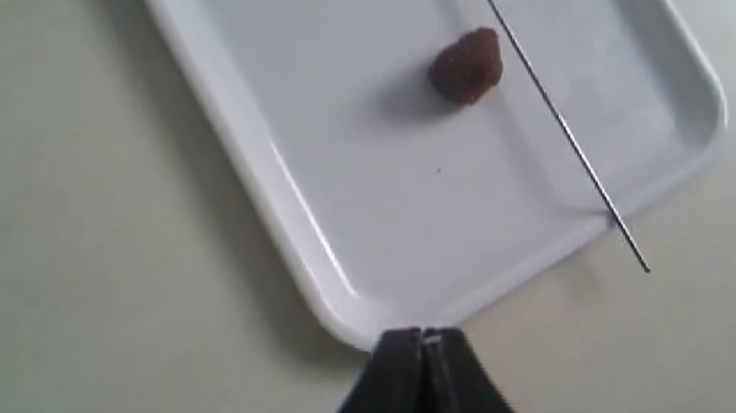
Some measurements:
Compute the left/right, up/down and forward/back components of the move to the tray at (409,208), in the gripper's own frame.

left: 0.4 centimeters, then down: 2.8 centimeters, then forward: 14.7 centimeters

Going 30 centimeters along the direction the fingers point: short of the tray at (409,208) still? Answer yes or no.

no

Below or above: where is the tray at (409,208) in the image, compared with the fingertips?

above

